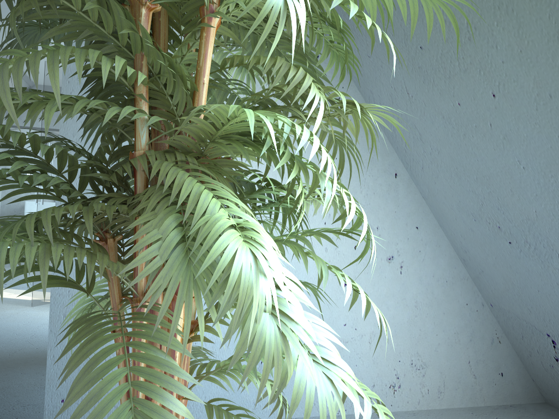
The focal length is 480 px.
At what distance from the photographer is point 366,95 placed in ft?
6.82

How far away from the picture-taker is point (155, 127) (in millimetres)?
832

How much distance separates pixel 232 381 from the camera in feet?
6.45

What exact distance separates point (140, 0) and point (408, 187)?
161cm

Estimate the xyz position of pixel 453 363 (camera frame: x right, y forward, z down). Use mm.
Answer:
(801, 2223, 708)

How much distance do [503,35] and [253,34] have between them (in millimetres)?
720

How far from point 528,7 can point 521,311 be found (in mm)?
1330

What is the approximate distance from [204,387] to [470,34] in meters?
1.58

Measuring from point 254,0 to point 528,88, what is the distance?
1047 millimetres

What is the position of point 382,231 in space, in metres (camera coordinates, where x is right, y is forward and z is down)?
(0.45, 2.13, 0.10)

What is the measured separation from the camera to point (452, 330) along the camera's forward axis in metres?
2.22

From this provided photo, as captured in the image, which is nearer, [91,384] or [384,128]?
[91,384]

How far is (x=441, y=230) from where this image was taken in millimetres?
2208

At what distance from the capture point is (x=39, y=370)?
5.90ft

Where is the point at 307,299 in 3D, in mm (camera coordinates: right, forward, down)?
(36, 624, 116)

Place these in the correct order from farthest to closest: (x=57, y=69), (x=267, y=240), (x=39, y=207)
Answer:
(x=39, y=207)
(x=57, y=69)
(x=267, y=240)

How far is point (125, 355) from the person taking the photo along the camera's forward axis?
2.16 ft

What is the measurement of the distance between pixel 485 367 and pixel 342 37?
187 cm

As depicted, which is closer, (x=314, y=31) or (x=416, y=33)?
(x=314, y=31)

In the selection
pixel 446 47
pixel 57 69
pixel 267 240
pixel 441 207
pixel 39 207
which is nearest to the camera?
pixel 267 240

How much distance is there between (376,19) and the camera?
1709 mm

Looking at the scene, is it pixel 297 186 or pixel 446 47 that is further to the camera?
pixel 446 47

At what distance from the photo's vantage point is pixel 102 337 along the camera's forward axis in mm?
672
